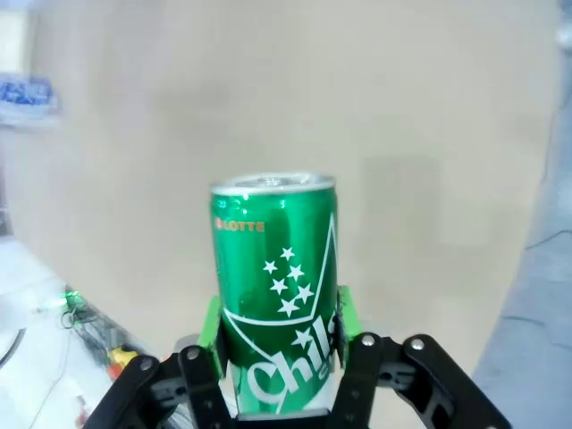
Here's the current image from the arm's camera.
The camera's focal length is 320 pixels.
Straight-line distance, the green can @ x=275, y=268 to point x=209, y=249: 23cm.
The camera is separated from point x=209, y=249 by 33cm.
Comparing how far the green can @ x=275, y=268 and point x=248, y=98 are from the camera, the farther is point x=248, y=98.
The depth of point x=370, y=338 is 11cm.
Comparing point x=127, y=63 with point x=401, y=372, the nearer to the camera is point x=401, y=372.
Along the camera's viewing axis, point x=70, y=84 is 39cm out.
The distance from the camera to point x=266, y=398 comes out to 12cm.
